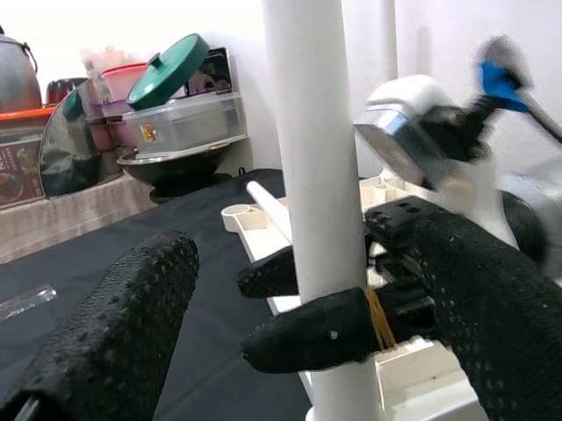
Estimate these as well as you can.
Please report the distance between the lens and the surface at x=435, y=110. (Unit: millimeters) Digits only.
148
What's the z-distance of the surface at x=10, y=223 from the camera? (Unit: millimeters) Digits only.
966
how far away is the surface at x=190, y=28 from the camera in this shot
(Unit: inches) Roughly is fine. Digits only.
41
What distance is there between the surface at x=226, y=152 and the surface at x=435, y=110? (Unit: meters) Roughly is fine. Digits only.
0.93
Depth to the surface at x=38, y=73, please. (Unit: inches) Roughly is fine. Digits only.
43
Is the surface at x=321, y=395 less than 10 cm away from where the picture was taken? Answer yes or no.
no
